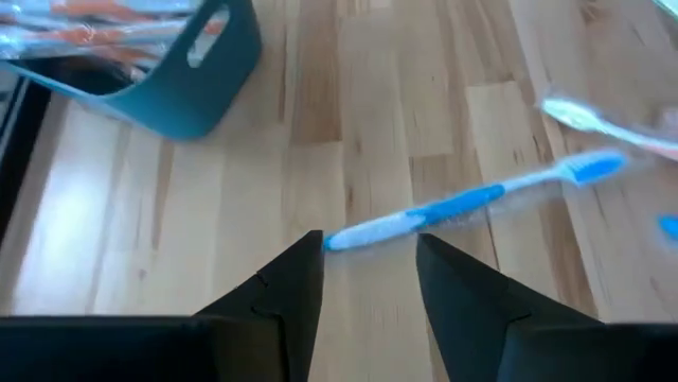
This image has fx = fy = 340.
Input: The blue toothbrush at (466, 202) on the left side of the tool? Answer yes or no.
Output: no
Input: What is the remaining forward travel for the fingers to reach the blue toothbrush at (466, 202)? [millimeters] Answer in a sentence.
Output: The along-axis distance from the fingertips to the blue toothbrush at (466, 202) works out to 95 millimeters.
